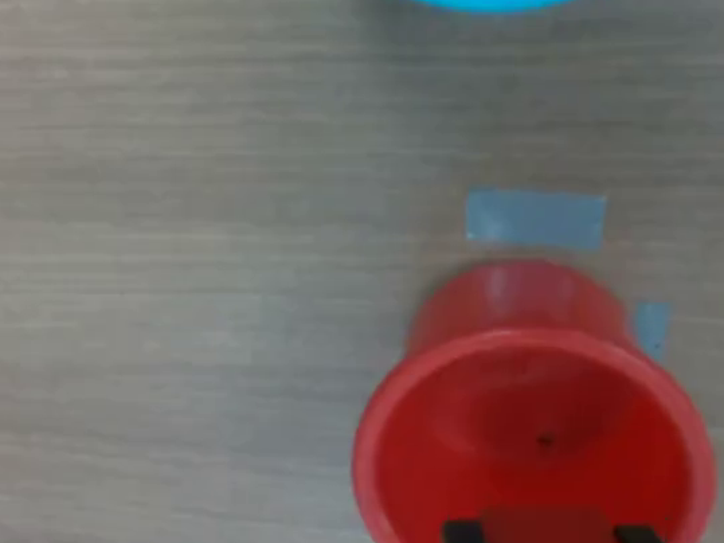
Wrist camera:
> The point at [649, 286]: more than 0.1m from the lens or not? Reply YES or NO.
YES
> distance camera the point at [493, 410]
0.286m
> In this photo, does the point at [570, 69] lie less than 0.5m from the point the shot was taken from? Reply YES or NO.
YES
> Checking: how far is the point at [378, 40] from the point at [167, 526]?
0.210m
